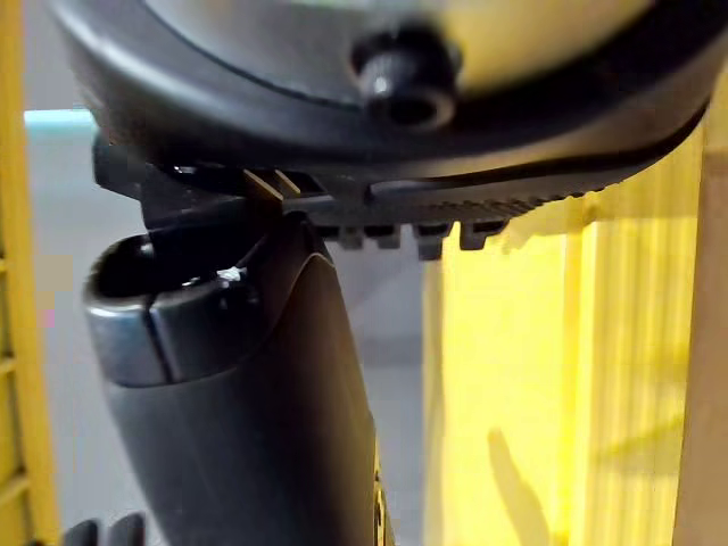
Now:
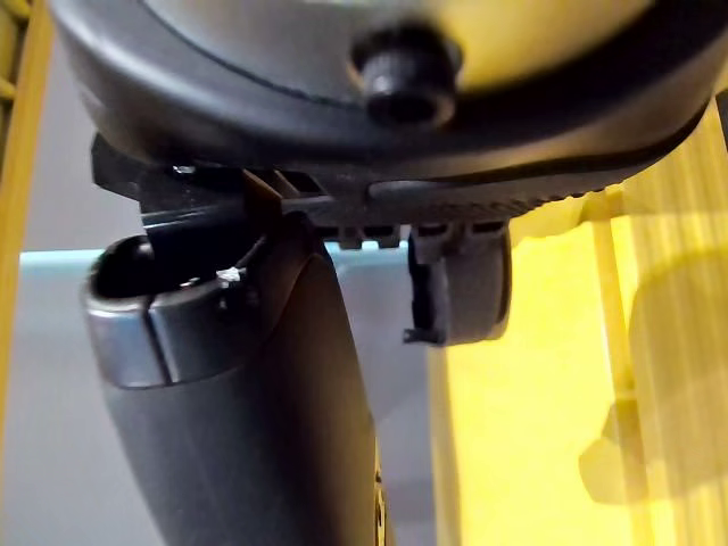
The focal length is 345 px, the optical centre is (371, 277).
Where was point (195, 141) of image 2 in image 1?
on the gripper
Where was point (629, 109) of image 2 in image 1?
on the gripper
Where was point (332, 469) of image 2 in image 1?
on the gripper
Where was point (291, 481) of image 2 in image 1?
on the gripper
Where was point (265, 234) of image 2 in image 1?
on the gripper
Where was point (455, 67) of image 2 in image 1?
on the gripper
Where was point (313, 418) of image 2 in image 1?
on the gripper
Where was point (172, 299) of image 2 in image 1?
on the gripper
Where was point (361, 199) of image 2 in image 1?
on the gripper
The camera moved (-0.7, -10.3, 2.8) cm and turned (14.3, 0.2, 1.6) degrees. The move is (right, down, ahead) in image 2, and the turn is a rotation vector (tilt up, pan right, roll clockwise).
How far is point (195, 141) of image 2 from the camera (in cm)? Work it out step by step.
Match in image 1: it moves with the camera, so can't triangulate
Estimated depth ≈ 5.6 cm
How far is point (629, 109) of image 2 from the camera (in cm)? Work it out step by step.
Match in image 1: it moves with the camera, so can't triangulate
Estimated depth ≈ 5.5 cm
